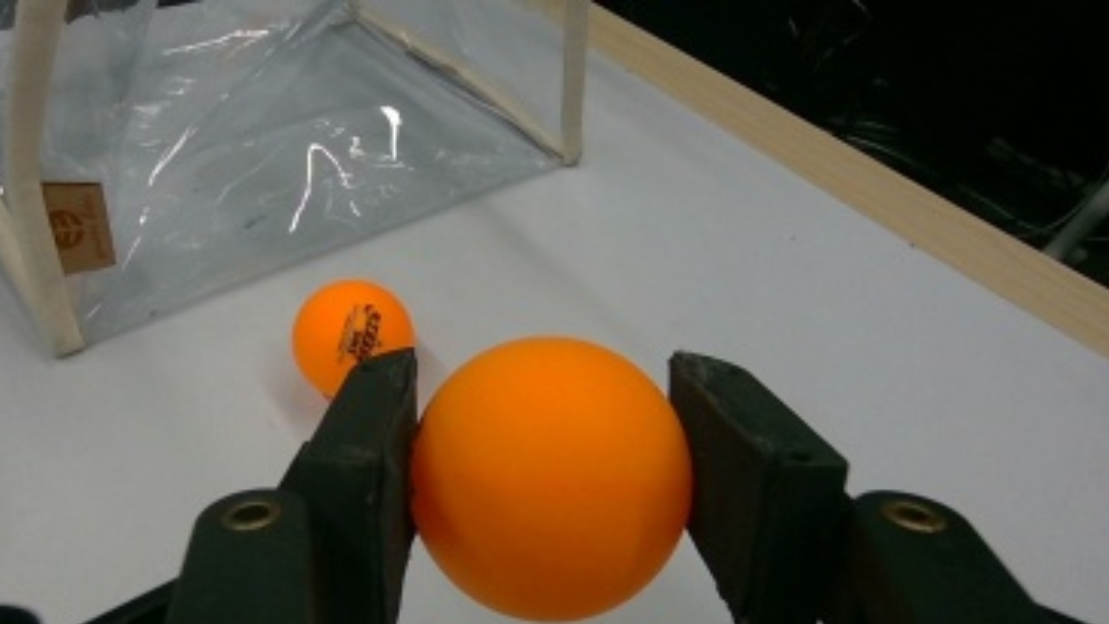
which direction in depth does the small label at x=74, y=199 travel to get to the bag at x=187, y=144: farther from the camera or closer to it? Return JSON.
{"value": "farther"}
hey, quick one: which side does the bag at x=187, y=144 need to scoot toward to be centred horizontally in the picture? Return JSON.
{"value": "right"}
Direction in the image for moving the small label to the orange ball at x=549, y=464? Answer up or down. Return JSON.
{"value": "down"}
